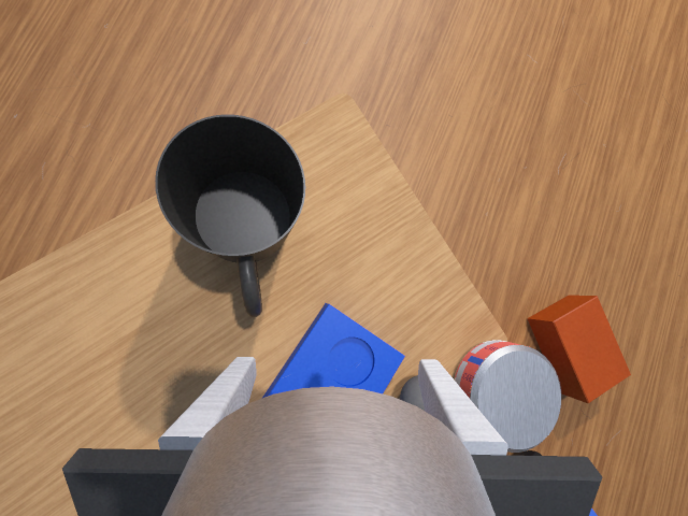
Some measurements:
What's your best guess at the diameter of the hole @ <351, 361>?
38 millimeters
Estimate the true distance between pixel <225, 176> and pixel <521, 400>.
296 millimeters
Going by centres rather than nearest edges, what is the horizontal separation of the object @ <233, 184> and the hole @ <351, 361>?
141 millimeters
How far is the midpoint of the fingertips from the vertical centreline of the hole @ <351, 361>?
50 millimeters
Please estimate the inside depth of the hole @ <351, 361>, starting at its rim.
4 millimeters
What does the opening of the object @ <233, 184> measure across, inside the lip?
76 millimeters
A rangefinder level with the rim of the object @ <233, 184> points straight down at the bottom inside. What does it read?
90 millimeters
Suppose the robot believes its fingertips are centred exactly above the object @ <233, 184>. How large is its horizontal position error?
94 millimeters
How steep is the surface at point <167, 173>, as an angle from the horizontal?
89°
